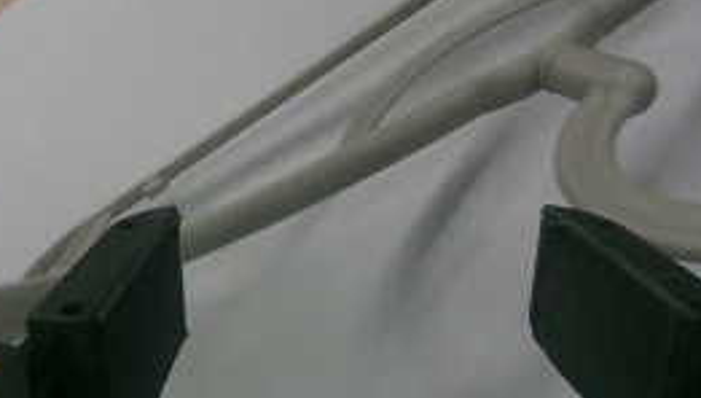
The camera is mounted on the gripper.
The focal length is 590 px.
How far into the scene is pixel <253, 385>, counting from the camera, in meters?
around 0.187 m
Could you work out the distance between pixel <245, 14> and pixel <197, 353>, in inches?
around 8.1 in
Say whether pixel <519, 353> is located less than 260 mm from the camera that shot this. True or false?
true
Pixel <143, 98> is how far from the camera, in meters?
around 0.299 m
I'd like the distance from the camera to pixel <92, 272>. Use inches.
around 3.1 in
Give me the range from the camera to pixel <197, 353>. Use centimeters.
around 19.8 cm
